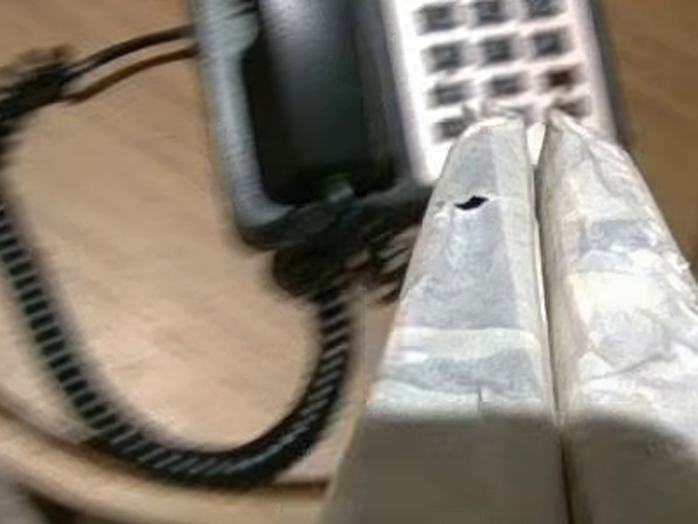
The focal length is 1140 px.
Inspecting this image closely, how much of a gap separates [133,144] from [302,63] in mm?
84

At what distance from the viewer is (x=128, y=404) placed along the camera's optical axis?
405mm

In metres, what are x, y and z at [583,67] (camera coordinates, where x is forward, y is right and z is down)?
(0.430, 0.091, -0.075)

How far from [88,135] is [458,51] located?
0.142 m

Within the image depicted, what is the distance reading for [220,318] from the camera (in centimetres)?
42.0

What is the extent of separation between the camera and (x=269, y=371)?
1.375 ft

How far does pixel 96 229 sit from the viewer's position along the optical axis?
1.375 ft

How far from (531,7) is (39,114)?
0.190m

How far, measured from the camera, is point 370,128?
39.4 centimetres

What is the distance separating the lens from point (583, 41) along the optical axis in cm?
43.1

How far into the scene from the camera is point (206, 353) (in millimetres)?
416

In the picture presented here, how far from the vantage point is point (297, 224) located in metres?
0.393

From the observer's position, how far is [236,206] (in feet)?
1.328

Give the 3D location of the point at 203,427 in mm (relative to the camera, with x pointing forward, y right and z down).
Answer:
(409, -51, 58)

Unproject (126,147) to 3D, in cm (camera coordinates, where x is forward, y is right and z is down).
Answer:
(42.9, -8.2, -4.3)
